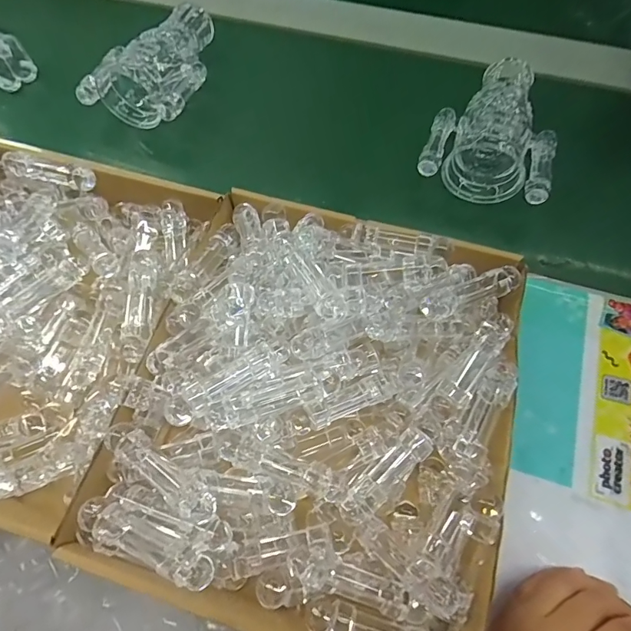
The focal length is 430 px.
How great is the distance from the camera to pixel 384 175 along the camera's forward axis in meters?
0.627

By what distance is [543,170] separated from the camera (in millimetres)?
417

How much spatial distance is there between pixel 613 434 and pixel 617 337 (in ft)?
0.286

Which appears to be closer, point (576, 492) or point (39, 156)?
point (576, 492)

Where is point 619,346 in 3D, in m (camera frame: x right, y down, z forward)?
(0.271, 0.028, 0.380)

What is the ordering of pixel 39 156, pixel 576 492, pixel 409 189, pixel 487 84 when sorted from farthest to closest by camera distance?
pixel 409 189, pixel 487 84, pixel 39 156, pixel 576 492

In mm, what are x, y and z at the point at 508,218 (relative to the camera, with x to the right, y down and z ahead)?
(203, -102, 450)

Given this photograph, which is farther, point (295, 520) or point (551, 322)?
point (551, 322)

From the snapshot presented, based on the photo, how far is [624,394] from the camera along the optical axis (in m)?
0.364

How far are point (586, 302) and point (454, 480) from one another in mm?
219

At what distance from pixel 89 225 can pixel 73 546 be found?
0.947 ft

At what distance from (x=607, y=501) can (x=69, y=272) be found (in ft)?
1.626

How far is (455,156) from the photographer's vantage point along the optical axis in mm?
459

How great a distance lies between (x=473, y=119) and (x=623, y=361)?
0.279 m

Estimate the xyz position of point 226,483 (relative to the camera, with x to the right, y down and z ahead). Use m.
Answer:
(-0.065, 0.124, 0.315)

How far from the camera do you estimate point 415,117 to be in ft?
1.821

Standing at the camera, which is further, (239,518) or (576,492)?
(576,492)

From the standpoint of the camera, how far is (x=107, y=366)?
37.2cm

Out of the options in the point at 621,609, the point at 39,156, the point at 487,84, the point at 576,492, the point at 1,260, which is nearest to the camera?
the point at 621,609

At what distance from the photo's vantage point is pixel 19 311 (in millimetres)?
374

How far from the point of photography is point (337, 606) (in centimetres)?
28.5

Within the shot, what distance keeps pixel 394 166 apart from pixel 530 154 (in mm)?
189

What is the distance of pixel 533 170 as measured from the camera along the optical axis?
0.428m
